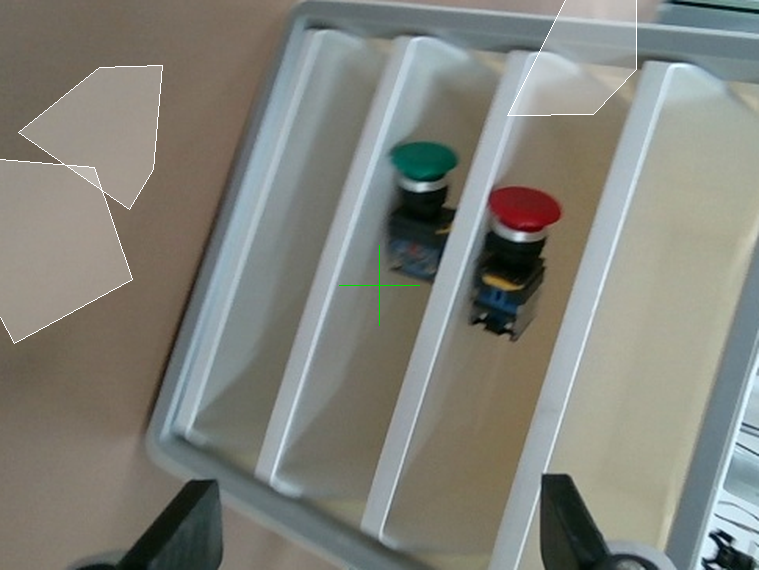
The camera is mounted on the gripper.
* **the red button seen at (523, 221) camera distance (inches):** 12.0
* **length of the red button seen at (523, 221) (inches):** 1.4
